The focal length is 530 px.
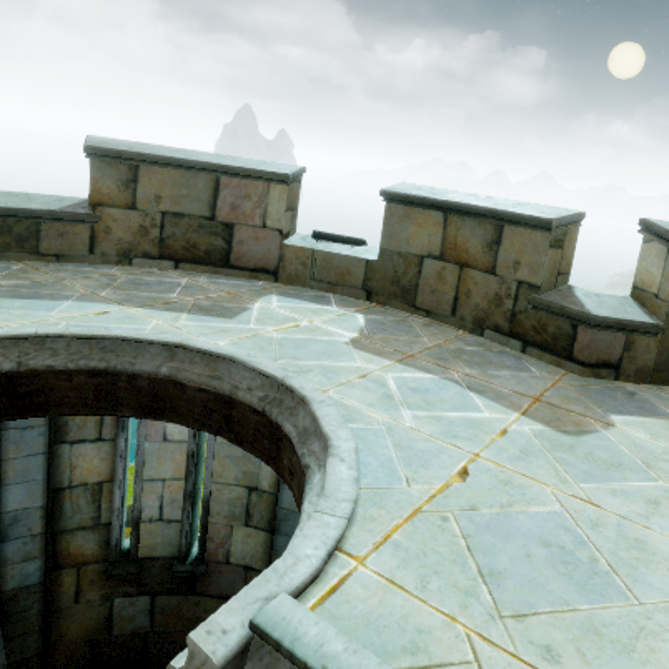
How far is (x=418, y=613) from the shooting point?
2.19m

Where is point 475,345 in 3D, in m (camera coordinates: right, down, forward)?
(1.50, 0.10, 5.52)

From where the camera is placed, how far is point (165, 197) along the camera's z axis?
22.7 feet

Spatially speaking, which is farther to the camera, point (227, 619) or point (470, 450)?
point (470, 450)

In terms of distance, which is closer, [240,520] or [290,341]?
[290,341]

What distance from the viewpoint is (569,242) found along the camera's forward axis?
5.25 metres

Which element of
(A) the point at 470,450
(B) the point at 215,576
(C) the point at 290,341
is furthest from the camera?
(B) the point at 215,576

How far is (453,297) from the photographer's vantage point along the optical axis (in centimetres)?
605

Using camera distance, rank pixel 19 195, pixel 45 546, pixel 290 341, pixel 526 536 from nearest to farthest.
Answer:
pixel 526 536
pixel 290 341
pixel 19 195
pixel 45 546

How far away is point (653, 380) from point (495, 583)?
11.6ft

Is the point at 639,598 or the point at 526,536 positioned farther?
the point at 526,536

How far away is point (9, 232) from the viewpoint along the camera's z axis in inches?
259

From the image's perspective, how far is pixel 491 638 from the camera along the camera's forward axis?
210 cm

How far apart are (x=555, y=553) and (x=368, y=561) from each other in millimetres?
907

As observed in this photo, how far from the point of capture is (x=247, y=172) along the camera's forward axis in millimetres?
6720

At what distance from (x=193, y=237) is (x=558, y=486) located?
18.1 ft

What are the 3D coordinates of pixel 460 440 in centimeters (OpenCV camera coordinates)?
(84, 68, 354)

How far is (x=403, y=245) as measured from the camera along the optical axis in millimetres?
6330

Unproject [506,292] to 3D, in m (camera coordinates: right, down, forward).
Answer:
(1.85, -0.46, 5.47)

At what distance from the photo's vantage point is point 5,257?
666 centimetres

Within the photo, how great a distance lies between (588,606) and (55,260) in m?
6.68

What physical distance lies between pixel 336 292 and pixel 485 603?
16.4ft

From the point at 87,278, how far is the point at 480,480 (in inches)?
198
